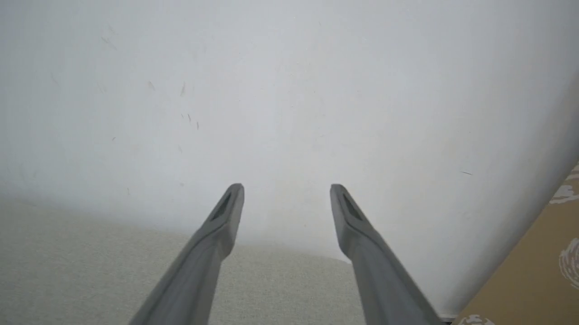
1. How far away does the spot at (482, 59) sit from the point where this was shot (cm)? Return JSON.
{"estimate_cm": 51.4}
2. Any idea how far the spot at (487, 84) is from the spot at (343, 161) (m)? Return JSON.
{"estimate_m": 0.400}
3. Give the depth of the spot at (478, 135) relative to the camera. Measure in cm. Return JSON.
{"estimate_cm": 57.5}
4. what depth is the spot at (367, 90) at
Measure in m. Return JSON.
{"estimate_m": 0.521}
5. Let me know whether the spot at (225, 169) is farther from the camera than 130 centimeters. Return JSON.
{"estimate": false}
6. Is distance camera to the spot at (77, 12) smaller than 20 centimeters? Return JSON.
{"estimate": false}
